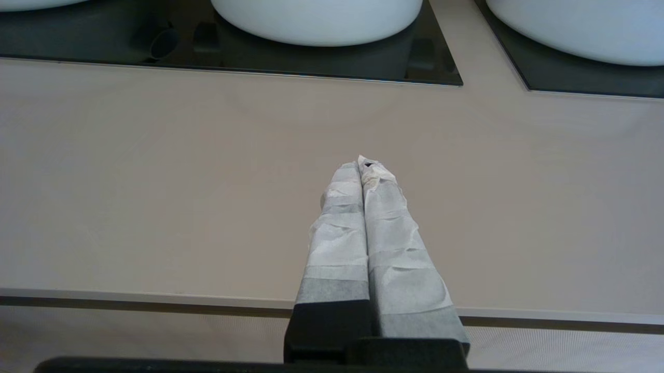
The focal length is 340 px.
Seen from the camera, the spot at (157, 98) lies at a depth of 333 mm.
Looking through the camera, the spot at (63, 241) is about 231 mm away.
The spot at (63, 241) lies at a distance from the spot at (124, 175) of about 64 mm.
The depth of the spot at (514, 188) is 282 mm.
The estimated depth of the spot at (66, 101) from the camera is 324 mm.
The distance from the spot at (66, 101) to the spot at (157, 98) is 87 mm.
Of the spot at (124, 175) and the spot at (500, 104), the one nearer the lens is the spot at (124, 175).
